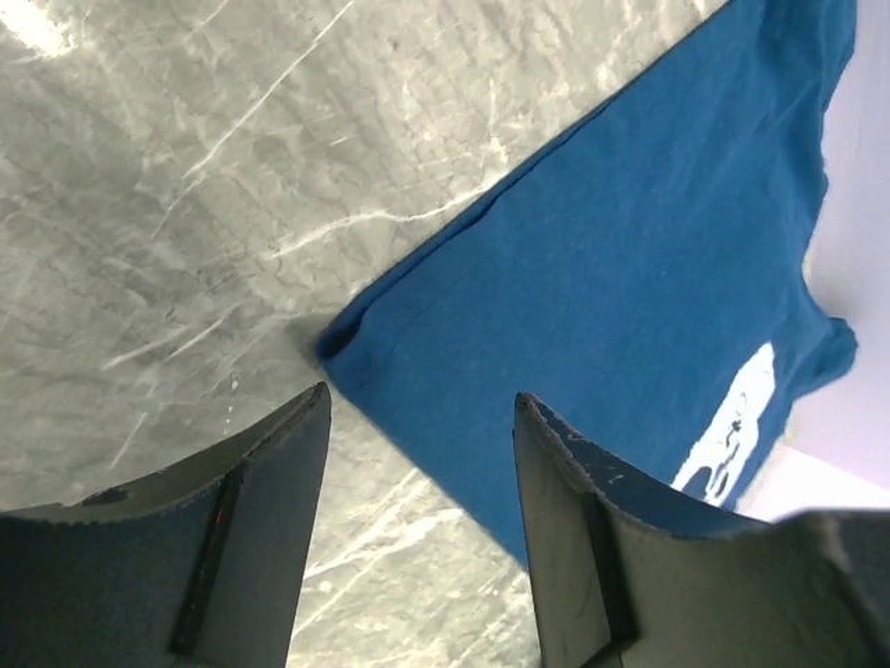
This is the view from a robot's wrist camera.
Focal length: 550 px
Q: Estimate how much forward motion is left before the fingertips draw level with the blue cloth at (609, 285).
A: ~14.0 centimetres
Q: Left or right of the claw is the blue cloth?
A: right
